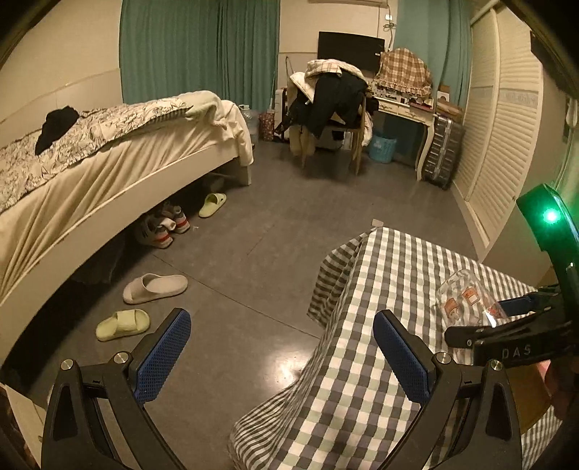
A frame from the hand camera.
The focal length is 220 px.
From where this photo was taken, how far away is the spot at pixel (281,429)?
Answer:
14.2 centimeters, roughly.
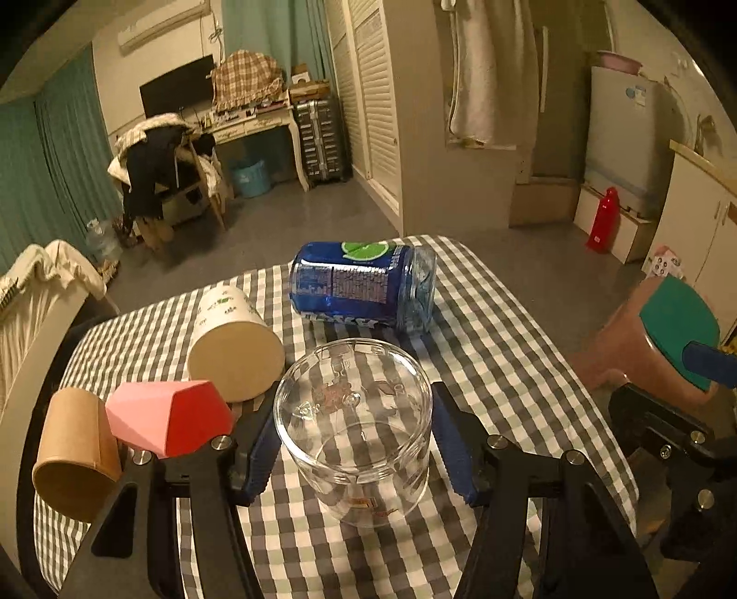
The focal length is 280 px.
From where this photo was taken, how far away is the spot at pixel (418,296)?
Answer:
19.6 centimeters, roughly.
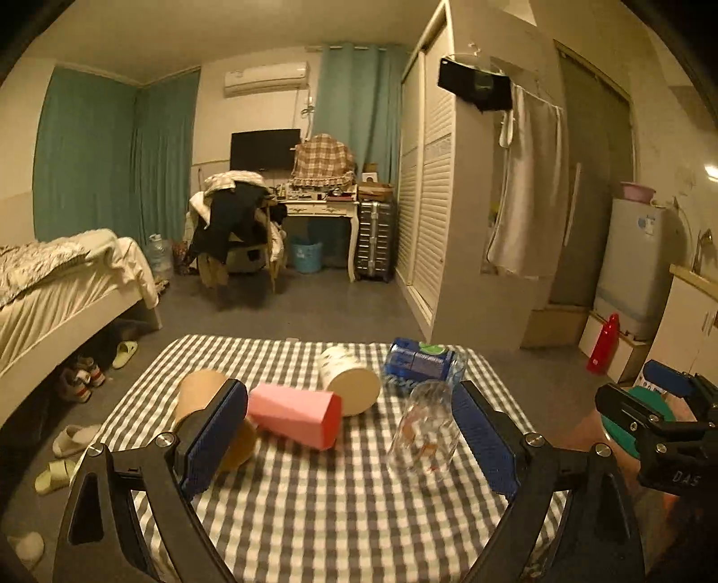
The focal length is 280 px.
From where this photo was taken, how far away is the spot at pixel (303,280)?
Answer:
245.8 centimeters, roughly.
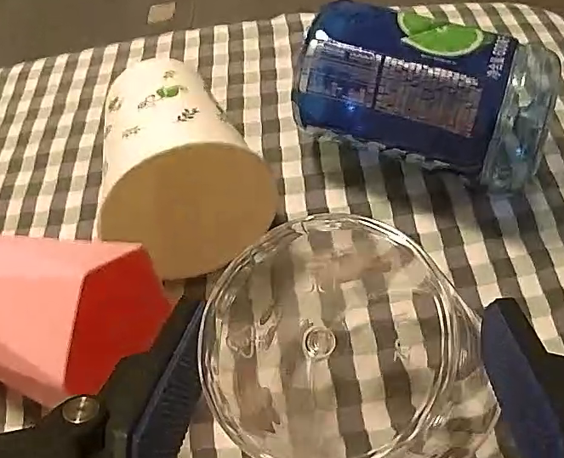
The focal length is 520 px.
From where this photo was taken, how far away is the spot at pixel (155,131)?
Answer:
18.5 centimeters, roughly.
